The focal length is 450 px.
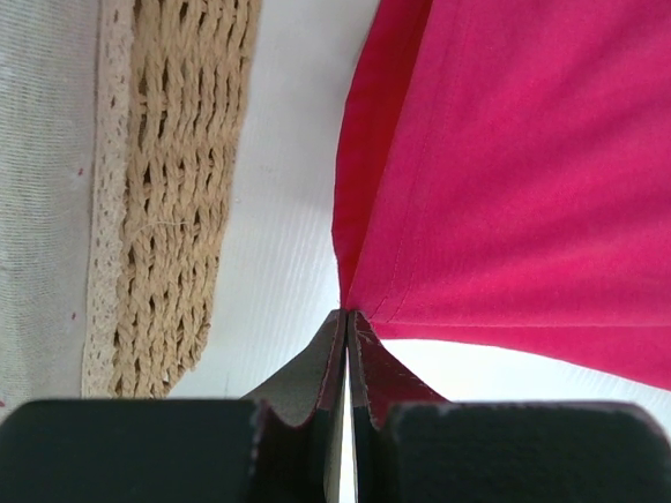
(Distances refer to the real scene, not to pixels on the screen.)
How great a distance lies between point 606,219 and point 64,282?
0.256m

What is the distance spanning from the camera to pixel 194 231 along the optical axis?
25.1 cm

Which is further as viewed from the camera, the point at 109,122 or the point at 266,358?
the point at 266,358

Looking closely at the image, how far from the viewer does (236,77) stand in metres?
0.246

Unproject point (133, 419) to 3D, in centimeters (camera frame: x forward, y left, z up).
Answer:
(3.2, 1.4, -1.2)

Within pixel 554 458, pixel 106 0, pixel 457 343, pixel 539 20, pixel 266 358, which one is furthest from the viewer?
pixel 266 358

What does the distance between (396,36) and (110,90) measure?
0.147 m

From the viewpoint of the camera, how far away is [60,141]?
0.115 meters

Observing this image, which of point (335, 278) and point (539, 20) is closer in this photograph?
point (539, 20)

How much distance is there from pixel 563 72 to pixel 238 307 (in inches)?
9.58

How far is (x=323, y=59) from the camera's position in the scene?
10.25 inches

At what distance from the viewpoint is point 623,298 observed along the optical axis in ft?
0.843

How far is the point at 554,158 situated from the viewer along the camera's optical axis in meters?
0.237

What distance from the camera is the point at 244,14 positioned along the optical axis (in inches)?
9.03

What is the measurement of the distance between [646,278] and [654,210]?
4.0 cm

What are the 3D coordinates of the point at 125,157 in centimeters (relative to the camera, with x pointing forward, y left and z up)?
(15.1, 6.9, 3.1)

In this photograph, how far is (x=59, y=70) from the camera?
109 mm

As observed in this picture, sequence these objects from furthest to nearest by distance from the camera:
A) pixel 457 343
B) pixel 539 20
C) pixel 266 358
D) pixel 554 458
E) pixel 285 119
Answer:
pixel 266 358 → pixel 457 343 → pixel 285 119 → pixel 539 20 → pixel 554 458

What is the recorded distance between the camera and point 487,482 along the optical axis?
2.8 centimetres

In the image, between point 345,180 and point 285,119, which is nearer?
point 345,180

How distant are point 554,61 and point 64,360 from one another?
24.7 centimetres

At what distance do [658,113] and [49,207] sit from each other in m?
0.274

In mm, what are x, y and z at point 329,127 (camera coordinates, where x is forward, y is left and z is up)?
(273, 3, 74)
